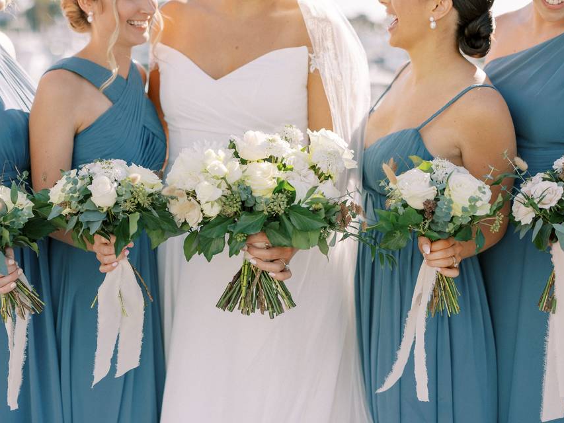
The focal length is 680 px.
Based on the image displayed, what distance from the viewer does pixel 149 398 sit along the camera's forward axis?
12.1ft

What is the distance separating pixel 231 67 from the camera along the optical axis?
12.7ft

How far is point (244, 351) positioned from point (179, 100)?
4.74 feet

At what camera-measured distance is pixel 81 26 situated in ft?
12.7

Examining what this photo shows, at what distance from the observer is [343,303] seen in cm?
383

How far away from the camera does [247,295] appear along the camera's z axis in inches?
132

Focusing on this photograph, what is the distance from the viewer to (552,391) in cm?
317

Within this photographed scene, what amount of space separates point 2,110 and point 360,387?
7.98 feet

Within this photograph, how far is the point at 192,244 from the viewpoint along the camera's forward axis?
127 inches

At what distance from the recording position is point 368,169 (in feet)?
12.1

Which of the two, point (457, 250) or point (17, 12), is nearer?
point (457, 250)

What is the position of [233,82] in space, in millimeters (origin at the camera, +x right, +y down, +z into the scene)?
(-268, -718, 3800)

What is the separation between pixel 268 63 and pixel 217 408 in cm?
189

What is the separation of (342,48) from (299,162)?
962 mm

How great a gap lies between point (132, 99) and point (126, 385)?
61.7 inches

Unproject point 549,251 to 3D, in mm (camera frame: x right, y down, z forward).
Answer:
(1289, 193, 3311)

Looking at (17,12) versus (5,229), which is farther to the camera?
(17,12)

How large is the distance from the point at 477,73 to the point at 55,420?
2816mm

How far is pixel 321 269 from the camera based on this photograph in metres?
3.78

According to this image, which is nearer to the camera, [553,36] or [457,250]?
[457,250]

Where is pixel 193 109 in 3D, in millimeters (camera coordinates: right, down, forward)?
(-500, -576, 3856)
